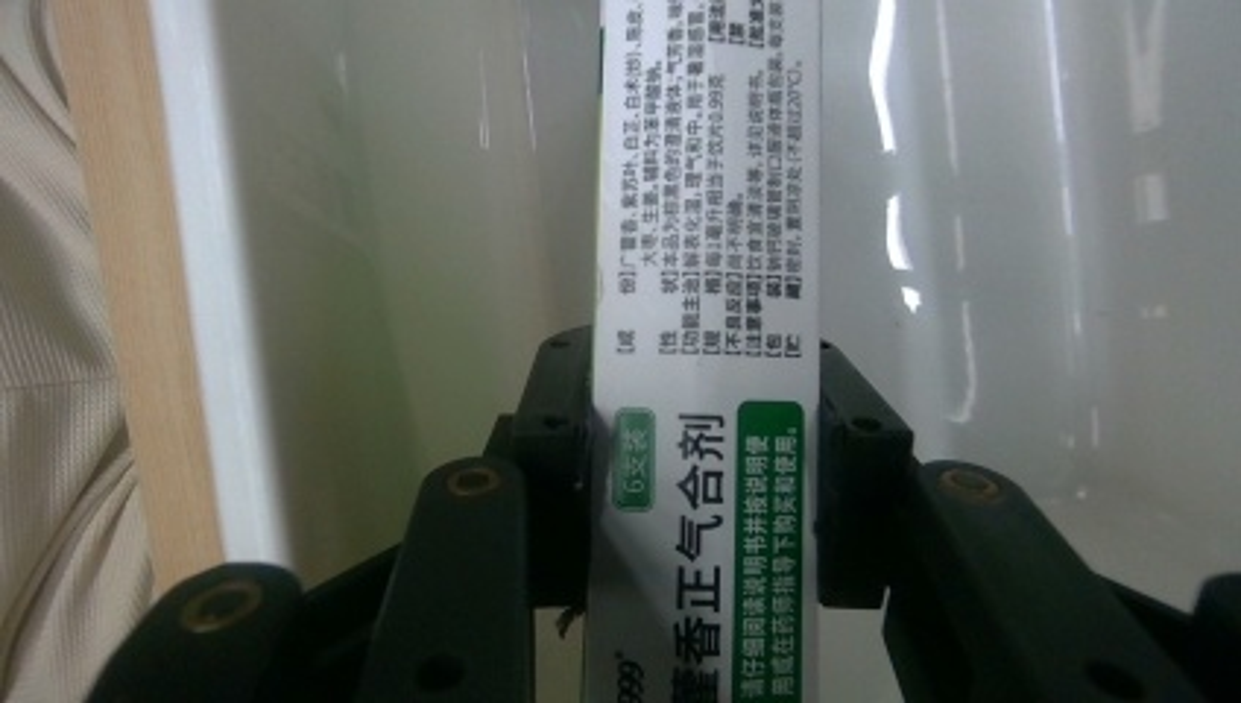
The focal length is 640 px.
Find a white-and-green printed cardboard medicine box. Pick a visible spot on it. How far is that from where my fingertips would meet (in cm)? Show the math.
Where the fingertips would meet: at (669, 400), depth ≈ 11.2 cm
White-and-green printed cardboard medicine box: at (703, 221), depth ≈ 8.5 cm
Forward = object depth - fingertip depth = 8.5 - 11.2 = -2.7 cm
Right of the fingertips ≈ 0.2 cm
Down from the fingertips ≈ -2.6 cm
Straight-line distance = sqrt(forward^2 + right^2 + down^2) = sqrt((-2.7)^2 + 0.2^2 + (-2.6)^2) = 3.8 cm
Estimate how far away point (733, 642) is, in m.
0.080
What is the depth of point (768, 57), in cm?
8.6
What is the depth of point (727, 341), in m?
0.083
